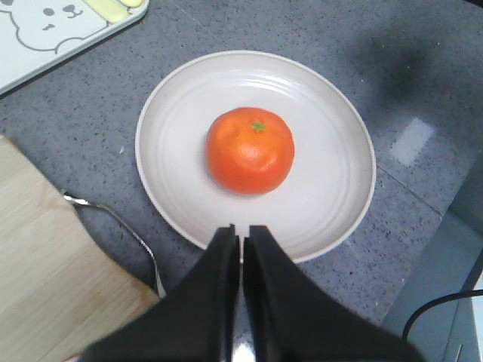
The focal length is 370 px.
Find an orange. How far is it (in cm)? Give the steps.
Position in the image: (250, 150)
Opposite edges: (205, 150), (293, 150)
Apparent size = 293 - 205 = 88 px
Real size: about 6.7 cm
Depth = focal length * real size / apparent size = 370 * 6.7 / 88 = 28.2 cm
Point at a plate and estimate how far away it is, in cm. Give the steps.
Position in the image: (318, 207)
Opposite edges: (136, 135), (375, 171)
Apparent size = sqrt((375 - 136)^2 + (171 - 135)^2) = 242 px
Real size: about 19.9 cm
Depth = focal length * real size / apparent size = 370 * 19.9 / 242 = 30.4 cm
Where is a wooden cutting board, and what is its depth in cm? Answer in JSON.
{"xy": [66, 296], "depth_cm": 23.7}
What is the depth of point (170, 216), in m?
0.268
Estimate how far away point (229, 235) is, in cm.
11.4
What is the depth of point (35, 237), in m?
0.249
